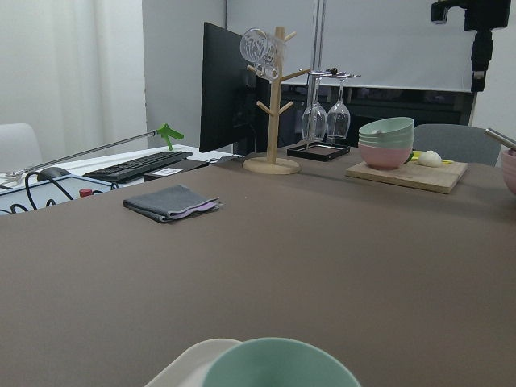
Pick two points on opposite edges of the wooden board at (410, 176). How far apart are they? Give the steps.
Physical span ≈ 25.8 cm
Endpoints: (349, 176), (459, 177)
Apparent span = √((459 − 349)² + (177 − 176)²) = 110 px
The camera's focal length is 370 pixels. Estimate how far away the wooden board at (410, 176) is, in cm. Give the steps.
Distance = focal length × physical span ÷ apparent span = 370 × 25.8 ÷ 110 = 86.8 cm
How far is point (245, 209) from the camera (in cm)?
66.6
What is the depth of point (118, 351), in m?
0.311
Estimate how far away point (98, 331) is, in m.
0.334
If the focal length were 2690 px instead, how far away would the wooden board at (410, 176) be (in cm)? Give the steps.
Distance = focal length × physical span ÷ apparent span = 2690 × 25.8 ÷ 110 = 630.9 cm
